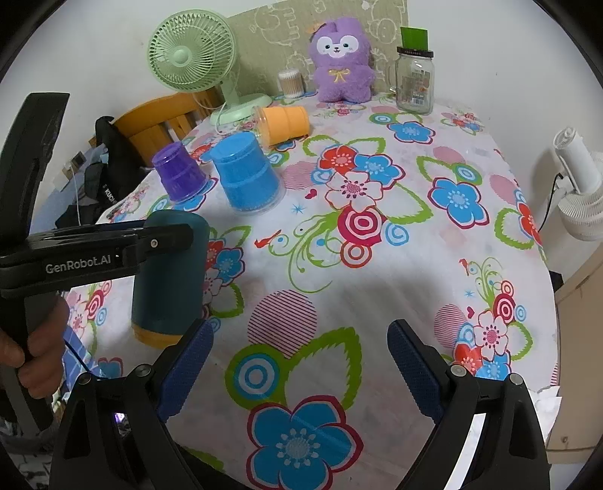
I want to know how far pixel [342, 181] is from the camera.
26.7 cm.

For pixel [286, 190] and pixel [176, 382], whose distance to the camera is larger?
Pixel [286, 190].

How far apart, point to point, are pixel [176, 382] and pixel [140, 306]?
10.8 cm.

